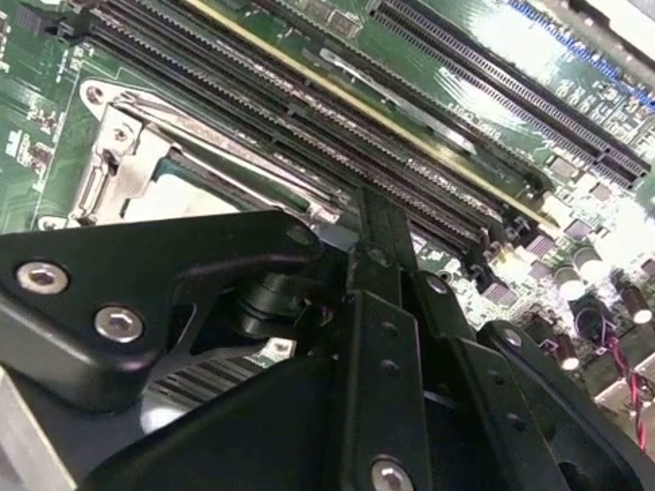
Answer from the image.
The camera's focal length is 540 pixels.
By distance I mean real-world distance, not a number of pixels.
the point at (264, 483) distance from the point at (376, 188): 0.12 metres.
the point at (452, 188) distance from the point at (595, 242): 0.05 metres.
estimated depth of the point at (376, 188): 0.17 metres.
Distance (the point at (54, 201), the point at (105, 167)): 0.03 metres.
